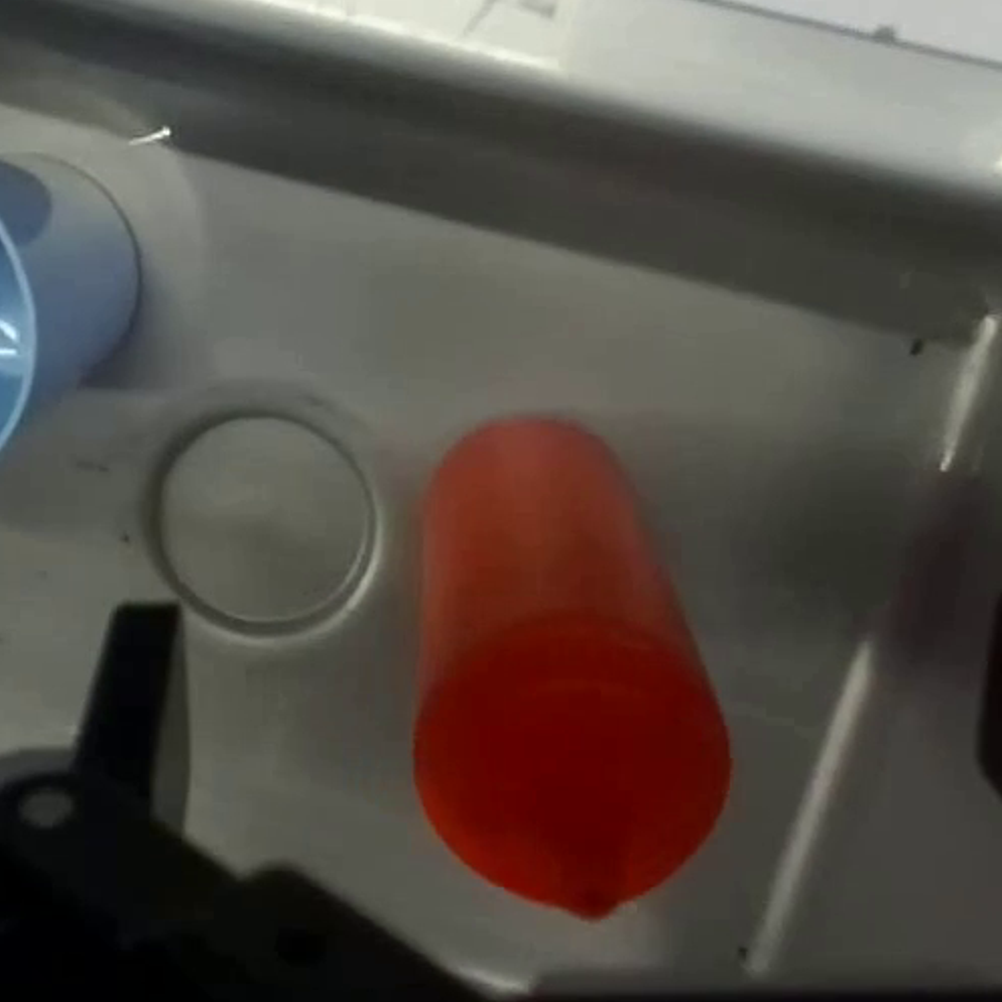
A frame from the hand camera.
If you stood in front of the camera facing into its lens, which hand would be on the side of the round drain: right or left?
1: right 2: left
1
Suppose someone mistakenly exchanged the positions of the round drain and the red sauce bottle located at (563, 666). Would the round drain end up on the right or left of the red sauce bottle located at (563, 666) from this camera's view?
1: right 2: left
1
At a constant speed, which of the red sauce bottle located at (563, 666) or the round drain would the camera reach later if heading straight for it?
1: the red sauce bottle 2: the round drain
2
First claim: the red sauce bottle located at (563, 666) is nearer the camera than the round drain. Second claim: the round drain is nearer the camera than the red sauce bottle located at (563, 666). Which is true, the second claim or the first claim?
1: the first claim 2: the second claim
1
